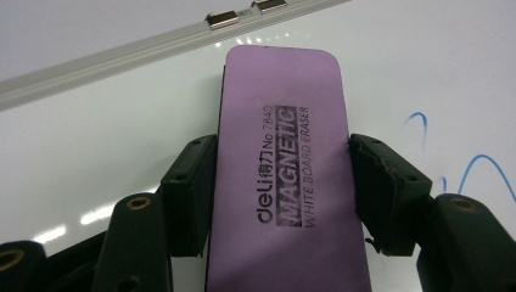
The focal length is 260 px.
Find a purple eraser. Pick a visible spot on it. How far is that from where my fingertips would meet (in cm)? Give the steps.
Where the fingertips would meet: pixel (282, 161), depth ≈ 11.2 cm
Purple eraser: pixel (287, 246), depth ≈ 7.7 cm
Ahead = object depth - fingertip depth = 7.7 - 11.2 = -3.5 cm
Right of the fingertips ≈ -0.2 cm
Down from the fingertips ≈ 2.3 cm
Distance = √(ahead² + right² + down²) = √((-3.5)² + (-0.2)² + 2.3²) = 4.2 cm
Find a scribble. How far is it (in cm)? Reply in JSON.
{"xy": [478, 156], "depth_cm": 13.5}
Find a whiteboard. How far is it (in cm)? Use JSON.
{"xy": [95, 139], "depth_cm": 12.6}
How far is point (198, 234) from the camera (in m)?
0.07
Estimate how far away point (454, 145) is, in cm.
13.7
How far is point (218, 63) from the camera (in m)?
0.15
